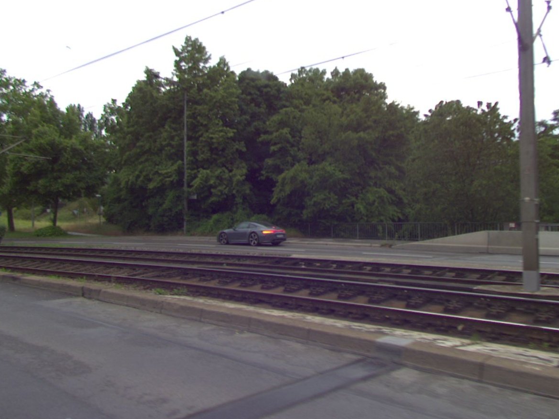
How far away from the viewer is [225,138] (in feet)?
114

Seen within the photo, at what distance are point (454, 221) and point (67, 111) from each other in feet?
124

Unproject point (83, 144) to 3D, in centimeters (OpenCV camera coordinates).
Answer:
(-1767, -572, 4372)

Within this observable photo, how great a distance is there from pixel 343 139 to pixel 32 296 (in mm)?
23914

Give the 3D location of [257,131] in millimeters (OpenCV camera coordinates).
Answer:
(-1675, -5864, 37032)

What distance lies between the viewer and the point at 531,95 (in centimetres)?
815

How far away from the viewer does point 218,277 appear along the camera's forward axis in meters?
11.5

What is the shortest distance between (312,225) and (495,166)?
1212 centimetres

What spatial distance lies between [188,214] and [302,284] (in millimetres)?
27060

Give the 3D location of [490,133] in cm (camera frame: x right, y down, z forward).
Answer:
(1012, -351, 2247)

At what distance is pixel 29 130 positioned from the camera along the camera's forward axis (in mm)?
44056

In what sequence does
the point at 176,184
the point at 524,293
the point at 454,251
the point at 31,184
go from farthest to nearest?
the point at 31,184 > the point at 176,184 > the point at 454,251 > the point at 524,293

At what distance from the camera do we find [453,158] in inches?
941

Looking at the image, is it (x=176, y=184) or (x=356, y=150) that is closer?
(x=356, y=150)

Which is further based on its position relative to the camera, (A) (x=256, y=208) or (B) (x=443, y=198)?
(A) (x=256, y=208)

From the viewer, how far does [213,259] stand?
17.4 meters

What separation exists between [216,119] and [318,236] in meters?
11.5

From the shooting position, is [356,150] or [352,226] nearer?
[352,226]

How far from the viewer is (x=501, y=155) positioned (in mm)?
22300

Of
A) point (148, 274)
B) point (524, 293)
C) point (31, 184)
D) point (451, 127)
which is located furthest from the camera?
point (31, 184)

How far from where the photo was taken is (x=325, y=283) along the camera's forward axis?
9.61 metres

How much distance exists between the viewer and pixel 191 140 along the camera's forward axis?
36.9 m

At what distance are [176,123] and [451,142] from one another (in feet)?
70.3
